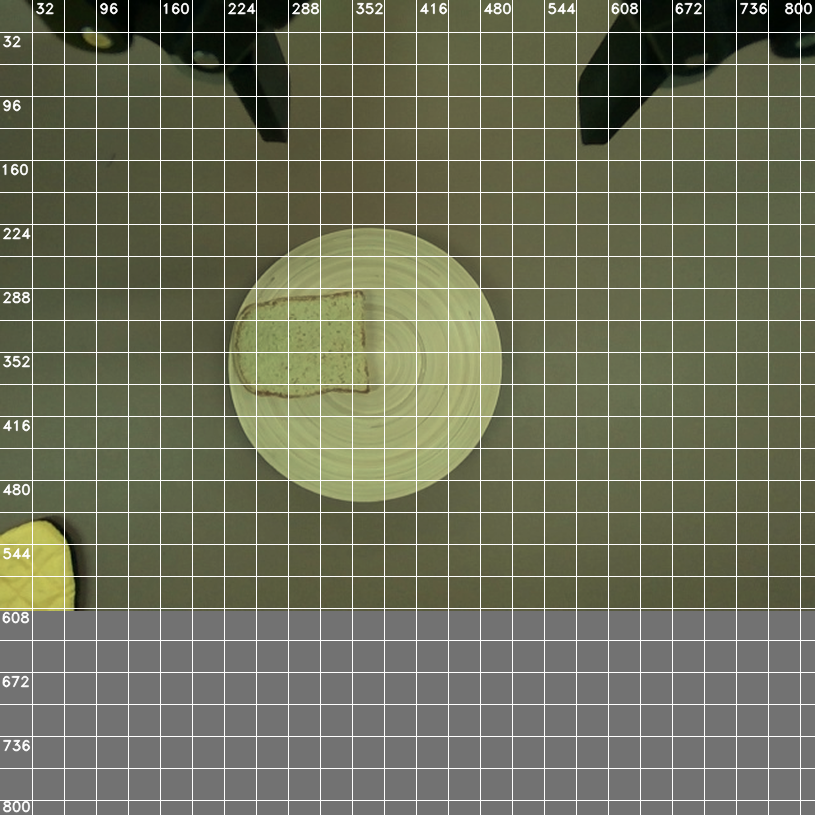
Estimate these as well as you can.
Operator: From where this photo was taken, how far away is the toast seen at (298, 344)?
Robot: approx. 54.7cm
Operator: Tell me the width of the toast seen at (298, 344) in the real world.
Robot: approx. 14.6cm
